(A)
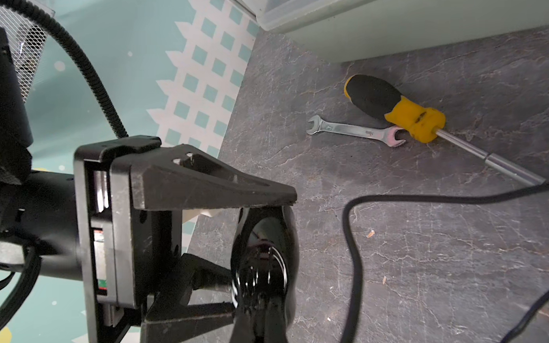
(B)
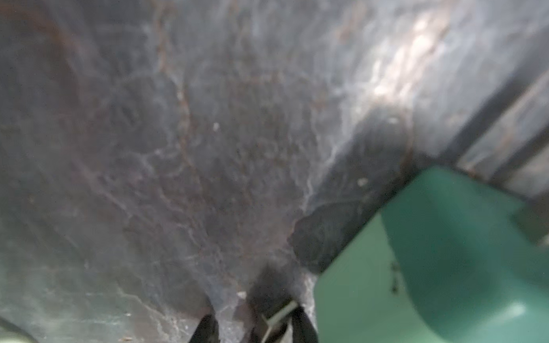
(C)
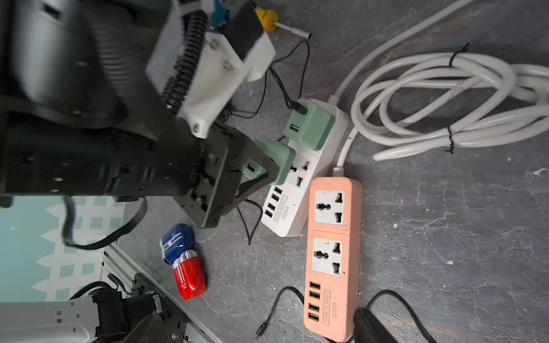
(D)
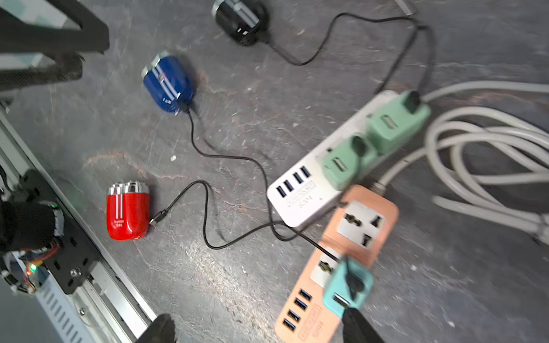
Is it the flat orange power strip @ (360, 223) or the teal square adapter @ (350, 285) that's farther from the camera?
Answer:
the flat orange power strip
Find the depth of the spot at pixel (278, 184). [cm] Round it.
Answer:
28 centimeters
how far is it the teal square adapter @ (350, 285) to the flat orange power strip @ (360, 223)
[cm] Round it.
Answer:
7 centimeters
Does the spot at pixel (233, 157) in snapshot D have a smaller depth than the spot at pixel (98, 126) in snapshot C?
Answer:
no
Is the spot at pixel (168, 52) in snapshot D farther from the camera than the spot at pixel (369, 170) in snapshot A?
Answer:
yes
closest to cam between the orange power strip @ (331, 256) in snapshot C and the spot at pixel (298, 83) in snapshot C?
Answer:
the orange power strip @ (331, 256) in snapshot C
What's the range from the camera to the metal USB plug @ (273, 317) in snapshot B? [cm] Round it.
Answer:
9 centimeters
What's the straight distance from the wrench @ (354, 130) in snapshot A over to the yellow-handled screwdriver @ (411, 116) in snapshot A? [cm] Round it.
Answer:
8 centimeters
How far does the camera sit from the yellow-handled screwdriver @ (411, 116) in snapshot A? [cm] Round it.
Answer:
24 centimeters
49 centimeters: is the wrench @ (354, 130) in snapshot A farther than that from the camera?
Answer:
no
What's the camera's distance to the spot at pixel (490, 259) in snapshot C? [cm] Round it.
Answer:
24 centimeters
